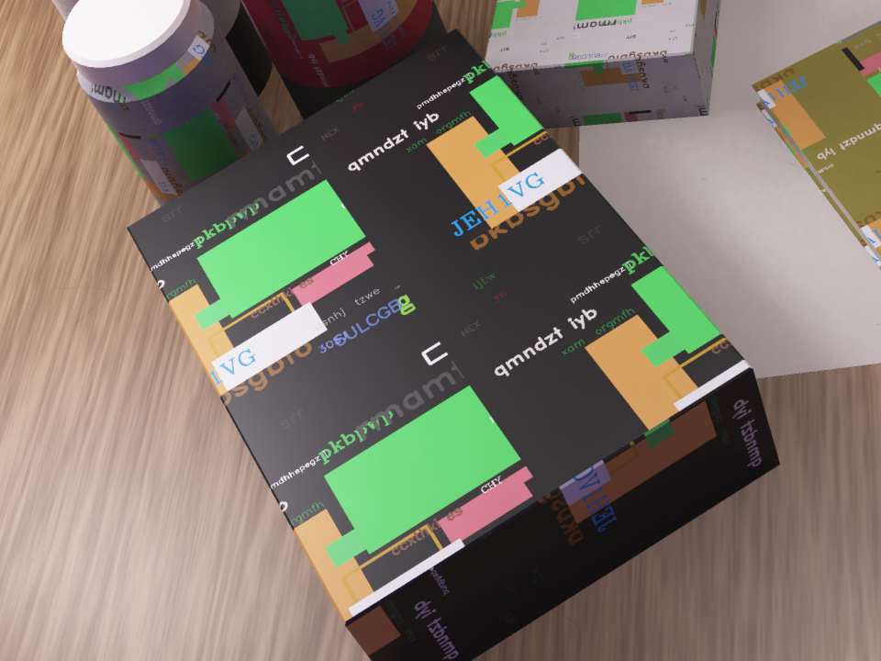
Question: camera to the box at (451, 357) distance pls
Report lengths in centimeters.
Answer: Close to 61.1 centimetres.

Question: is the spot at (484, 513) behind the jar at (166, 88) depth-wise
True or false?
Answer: false

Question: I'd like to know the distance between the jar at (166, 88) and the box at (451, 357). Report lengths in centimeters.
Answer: They're about 18.1 centimetres apart.

